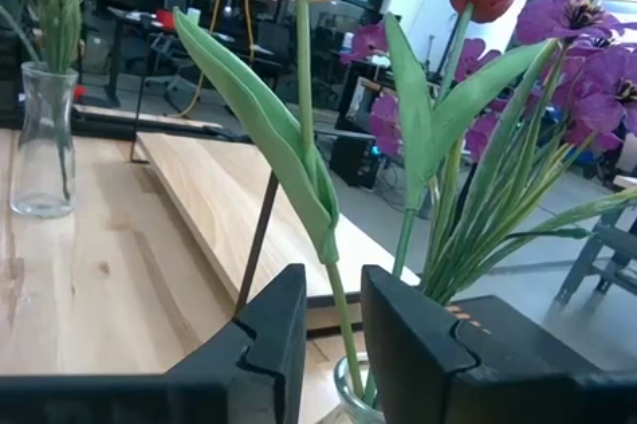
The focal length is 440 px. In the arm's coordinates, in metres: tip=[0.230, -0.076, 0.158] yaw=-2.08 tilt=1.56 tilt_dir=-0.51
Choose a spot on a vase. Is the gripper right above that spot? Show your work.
Vase: pixel (43, 157)
Spot straight below the gripper: below the picture
Error right in the picture ≈ -0.241 m
Error up in the picture ≈ 0.305 m
Picture right, in the arm's axes = (cos(yaw), sin(yaw)) = (cos(-2.08), sin(-2.08)) = (-0.487, -0.873)
Picture up, in the arm's axes = (-sin(yaw), cos(yaw)) = (0.873, -0.487)
Move = error right * picture right + error up * picture up = -0.241 * (-0.487, -0.873) + 0.305 * (0.873, -0.487) = (0.384, 0.062) m
Target = tip + move = (0.230, -0.076) + (0.384, 0.062) = (0.614, -0.014) m
Length of the move = sqrt(0.384^2 + 0.062^2) = 0.389 m
Lined up (within 0.02 m)? 0.389 >= 0.02, so no
